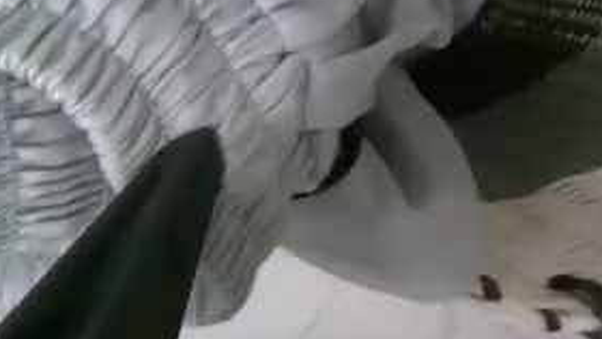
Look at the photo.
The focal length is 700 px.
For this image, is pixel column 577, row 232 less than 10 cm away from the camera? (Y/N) N
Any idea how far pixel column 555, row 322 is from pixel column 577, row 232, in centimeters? 9.3
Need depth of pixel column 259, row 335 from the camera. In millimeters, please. 725
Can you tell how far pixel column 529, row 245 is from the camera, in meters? 0.301
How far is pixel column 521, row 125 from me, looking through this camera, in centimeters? 49.2
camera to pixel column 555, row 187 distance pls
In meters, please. 0.381
